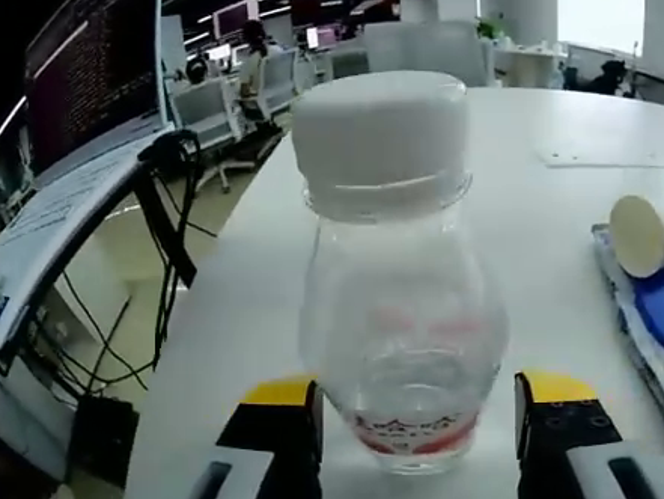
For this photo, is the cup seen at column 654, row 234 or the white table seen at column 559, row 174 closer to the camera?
cup
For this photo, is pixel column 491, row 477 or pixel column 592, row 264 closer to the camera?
pixel column 491, row 477
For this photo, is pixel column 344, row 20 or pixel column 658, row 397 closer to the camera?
pixel column 658, row 397
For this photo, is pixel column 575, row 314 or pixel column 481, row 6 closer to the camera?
pixel column 575, row 314
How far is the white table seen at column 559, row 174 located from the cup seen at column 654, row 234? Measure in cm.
22.5
